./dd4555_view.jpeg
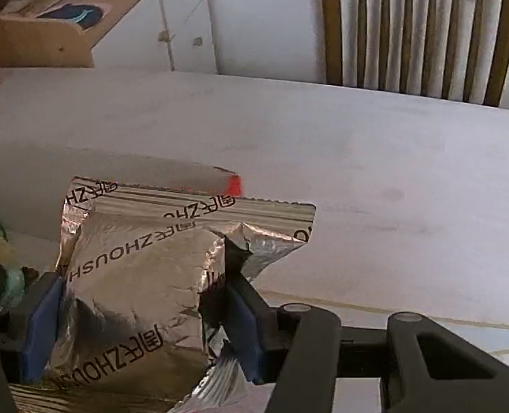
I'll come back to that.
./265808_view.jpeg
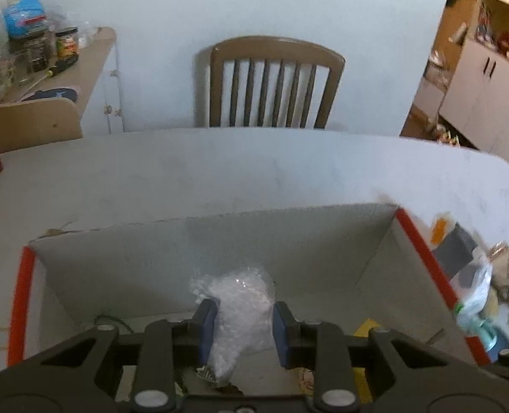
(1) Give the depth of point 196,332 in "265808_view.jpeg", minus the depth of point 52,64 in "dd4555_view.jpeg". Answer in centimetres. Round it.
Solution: -62cm
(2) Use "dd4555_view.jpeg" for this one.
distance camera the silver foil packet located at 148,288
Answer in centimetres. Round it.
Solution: 12cm
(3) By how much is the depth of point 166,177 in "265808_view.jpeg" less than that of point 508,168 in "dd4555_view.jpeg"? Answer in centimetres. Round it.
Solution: 14cm
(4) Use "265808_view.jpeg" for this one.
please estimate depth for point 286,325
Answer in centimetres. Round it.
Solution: 10cm
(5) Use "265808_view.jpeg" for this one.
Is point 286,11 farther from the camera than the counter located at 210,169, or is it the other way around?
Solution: point 286,11
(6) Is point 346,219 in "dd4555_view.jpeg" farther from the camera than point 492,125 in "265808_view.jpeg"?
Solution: no
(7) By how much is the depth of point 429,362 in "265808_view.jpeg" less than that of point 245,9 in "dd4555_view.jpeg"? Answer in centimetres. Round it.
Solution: 116cm
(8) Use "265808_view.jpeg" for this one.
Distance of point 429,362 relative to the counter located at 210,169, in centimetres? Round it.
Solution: 35cm
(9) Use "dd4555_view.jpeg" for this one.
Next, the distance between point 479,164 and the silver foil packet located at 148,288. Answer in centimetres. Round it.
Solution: 47cm
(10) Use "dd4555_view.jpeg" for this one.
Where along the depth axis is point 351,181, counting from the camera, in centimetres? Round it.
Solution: 49cm
